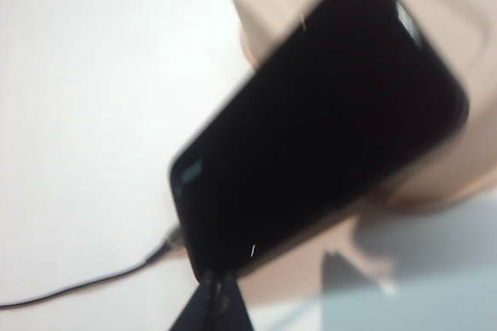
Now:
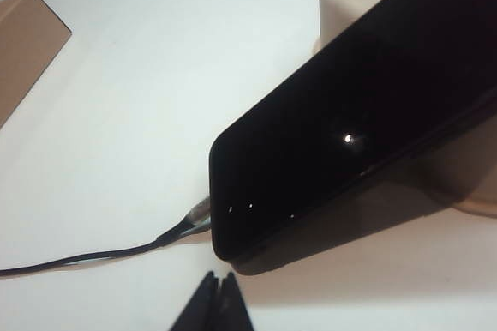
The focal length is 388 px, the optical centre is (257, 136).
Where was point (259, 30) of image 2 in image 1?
[182, 9]
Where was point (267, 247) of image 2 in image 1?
[238, 272]
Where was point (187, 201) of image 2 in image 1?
[161, 217]
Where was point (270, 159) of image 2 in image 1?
[223, 198]
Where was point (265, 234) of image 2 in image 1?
[234, 267]
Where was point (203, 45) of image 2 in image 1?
[129, 32]
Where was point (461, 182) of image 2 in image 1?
[384, 186]
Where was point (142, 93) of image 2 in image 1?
[84, 98]
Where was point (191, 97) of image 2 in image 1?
[135, 101]
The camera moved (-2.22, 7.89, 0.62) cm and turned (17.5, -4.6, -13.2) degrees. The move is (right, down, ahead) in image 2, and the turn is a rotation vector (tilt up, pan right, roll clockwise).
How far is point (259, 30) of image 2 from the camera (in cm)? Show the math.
In image 1: (182, 9)
Lens distortion: small
With the camera's turn undone = (182, 9) rotated by (-17.5, 4.6, 13.2) degrees = (233, 122)
Parallax in y = 122 − 30 = 92 px
Pixels from centre = 122 − 136 = -14 px
Depth = (focal length × move down − pixels from centre × move ahead) ÷ parallax = (388 × 7.89 − (-14) × 0.62) ÷ 92 = (3061.32 − (-8.68)) ÷ 92 = 3070 ÷ 92 = 33.4 cm
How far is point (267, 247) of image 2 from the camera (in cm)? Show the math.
In image 1: (238, 272)
Lens distortion: small
With the camera's turn undone = (238, 272) rotated by (-17.5, 4.6, 13.2) degrees = (218, 418)
Parallax in y = 418 − 247 = 171 px
Pixels from centre = 418 − 136 = 282 px
Depth = (focal length × move down − pixels from centre × move ahead) ÷ parallax = (388 × 7.89 − 282 × 0.62) ÷ 171 = (3061.32 − 174.84) ÷ 171 = 2886.48 ÷ 171 = 16.9 cm
